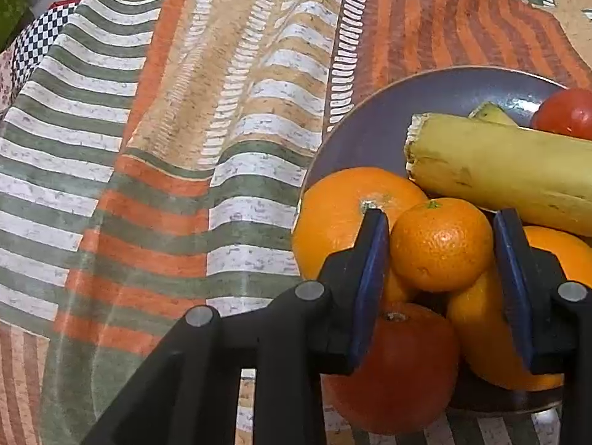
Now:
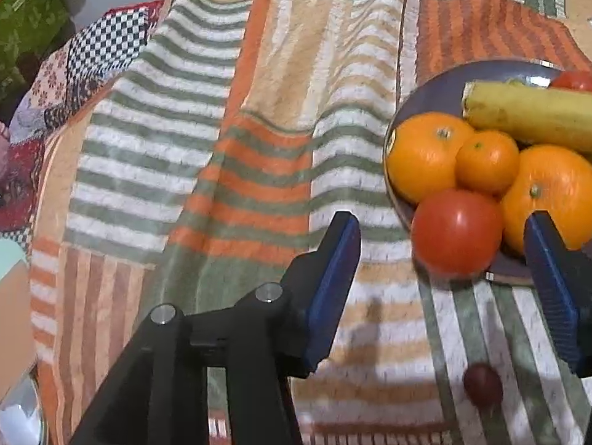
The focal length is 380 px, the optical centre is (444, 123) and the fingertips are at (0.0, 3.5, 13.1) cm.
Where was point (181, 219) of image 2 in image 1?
[65, 298]
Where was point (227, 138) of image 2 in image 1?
[110, 189]
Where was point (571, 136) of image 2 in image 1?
[574, 217]
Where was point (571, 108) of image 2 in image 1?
[575, 171]
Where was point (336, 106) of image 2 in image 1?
[237, 144]
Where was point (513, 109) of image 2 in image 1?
[483, 166]
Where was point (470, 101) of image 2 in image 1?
[417, 148]
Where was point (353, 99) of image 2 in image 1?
[259, 135]
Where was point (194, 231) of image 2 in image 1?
[77, 317]
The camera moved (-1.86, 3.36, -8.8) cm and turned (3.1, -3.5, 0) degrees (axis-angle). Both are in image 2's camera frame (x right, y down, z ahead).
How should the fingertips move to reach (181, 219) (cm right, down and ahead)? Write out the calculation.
Same point in image 1: (65, 298)
Lens distortion: too large to triangulate
Depth by eye ≈ 19.1 cm
Right of the camera ≈ -16.6 cm
Down from the camera ≈ 6.0 cm
Offset = (right, down, depth) − fingertips = (-16.6, 6.0, 19.1) − (0.0, 3.5, 13.1) = (-16.6, 2.5, 6.0) cm
Between the fingers? no
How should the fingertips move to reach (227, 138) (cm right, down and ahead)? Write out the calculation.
Same point in image 1: (110, 189)
Lens distortion: too large to triangulate
Depth by eye ≈ 24.0 cm
Right of the camera ≈ -15.6 cm
Down from the camera ≈ 1.1 cm
Offset = (right, down, depth) − fingertips = (-15.6, 1.1, 24.0) − (0.0, 3.5, 13.1) = (-15.6, -2.4, 10.9) cm
Between the fingers? no
